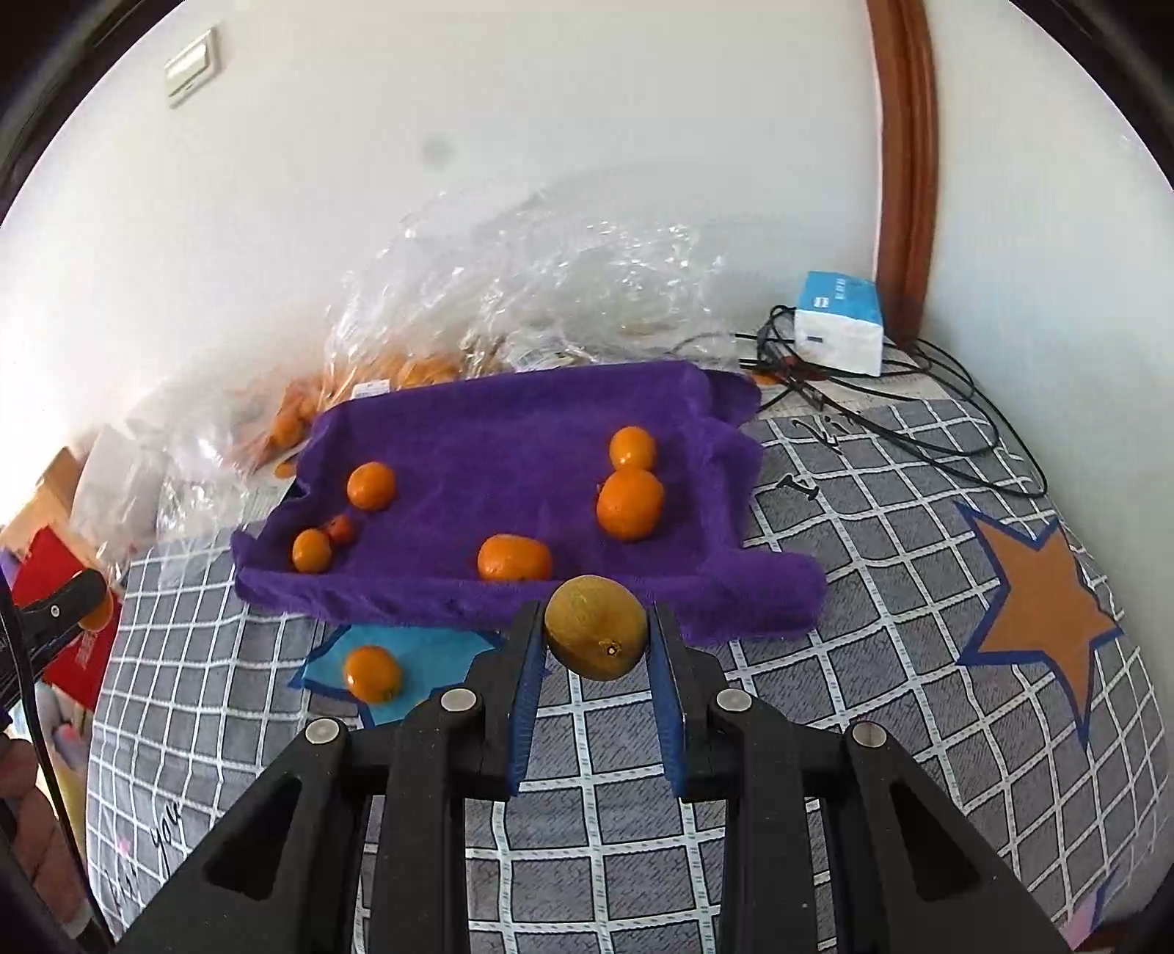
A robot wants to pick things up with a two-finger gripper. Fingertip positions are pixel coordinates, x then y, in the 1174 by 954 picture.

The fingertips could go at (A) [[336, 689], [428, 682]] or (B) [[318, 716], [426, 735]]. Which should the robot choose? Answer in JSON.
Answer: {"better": "A", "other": "misses"}

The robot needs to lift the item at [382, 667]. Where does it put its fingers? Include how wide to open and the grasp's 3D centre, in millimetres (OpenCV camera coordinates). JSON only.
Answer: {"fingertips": [[354, 717], [405, 641]], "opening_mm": 55, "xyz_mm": [-121, 101, 219]}

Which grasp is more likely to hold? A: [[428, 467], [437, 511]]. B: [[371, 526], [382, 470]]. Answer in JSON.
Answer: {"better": "B", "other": "misses"}

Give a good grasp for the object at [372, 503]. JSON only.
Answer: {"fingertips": [[339, 510], [418, 484]]}

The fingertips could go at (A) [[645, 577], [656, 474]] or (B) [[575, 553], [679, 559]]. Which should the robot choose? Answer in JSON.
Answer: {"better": "A", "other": "misses"}

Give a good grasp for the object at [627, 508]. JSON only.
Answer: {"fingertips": [[581, 526], [683, 514]]}

